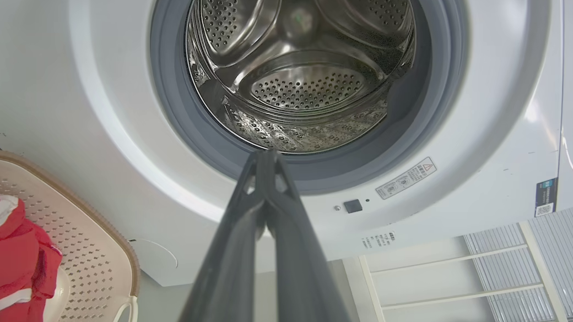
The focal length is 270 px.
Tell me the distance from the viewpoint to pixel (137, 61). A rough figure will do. About 30 centimeters from the camera.
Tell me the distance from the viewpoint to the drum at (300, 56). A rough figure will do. About 66 centimeters from the camera.
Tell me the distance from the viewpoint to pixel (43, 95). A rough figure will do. About 31 centimeters from the camera.
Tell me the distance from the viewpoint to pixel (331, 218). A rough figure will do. About 43 centimeters from the camera.
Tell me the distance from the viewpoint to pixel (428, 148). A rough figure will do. About 34 centimeters from the camera.
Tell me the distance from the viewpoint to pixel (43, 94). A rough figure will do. About 31 centimeters from the camera.
